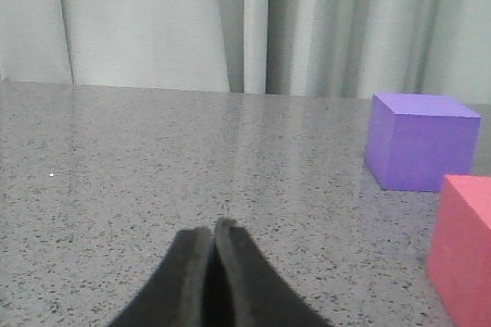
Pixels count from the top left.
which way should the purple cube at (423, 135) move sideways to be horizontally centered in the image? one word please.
left
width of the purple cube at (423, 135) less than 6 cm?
No.
